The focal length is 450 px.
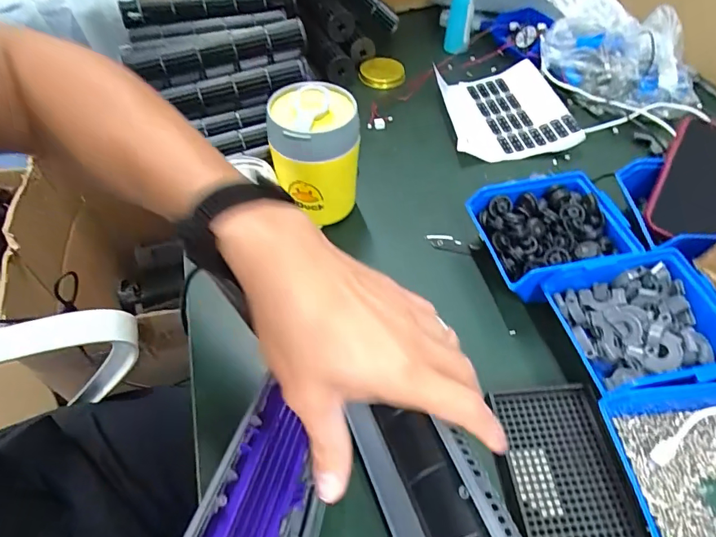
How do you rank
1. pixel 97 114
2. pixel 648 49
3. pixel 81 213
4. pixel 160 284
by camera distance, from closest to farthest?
pixel 97 114 → pixel 648 49 → pixel 81 213 → pixel 160 284

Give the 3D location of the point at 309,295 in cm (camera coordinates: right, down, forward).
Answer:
(-2.5, 1.4, 23.2)

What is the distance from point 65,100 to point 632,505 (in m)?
0.483

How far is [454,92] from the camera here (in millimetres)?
708

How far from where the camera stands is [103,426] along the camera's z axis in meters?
0.497

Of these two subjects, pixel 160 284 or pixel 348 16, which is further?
pixel 160 284

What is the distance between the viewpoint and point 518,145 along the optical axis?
0.627 m

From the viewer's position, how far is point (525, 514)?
32.6cm

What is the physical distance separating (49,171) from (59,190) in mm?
51

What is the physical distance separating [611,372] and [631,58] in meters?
0.497

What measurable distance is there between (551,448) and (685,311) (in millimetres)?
181

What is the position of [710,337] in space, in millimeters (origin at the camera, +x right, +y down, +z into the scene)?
(307, 60, 390)

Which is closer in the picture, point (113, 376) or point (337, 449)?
point (337, 449)

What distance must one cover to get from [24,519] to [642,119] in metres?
0.857

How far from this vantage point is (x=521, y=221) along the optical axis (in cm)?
46.1

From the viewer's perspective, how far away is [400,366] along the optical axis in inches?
9.30

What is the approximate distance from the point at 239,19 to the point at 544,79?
0.482m

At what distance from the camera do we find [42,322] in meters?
0.503

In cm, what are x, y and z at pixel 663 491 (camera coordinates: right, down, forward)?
(22.5, 16.5, 33.1)

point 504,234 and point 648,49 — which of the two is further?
point 648,49

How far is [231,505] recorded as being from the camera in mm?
243

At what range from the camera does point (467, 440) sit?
0.320 metres

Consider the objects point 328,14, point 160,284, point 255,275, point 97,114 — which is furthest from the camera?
point 160,284
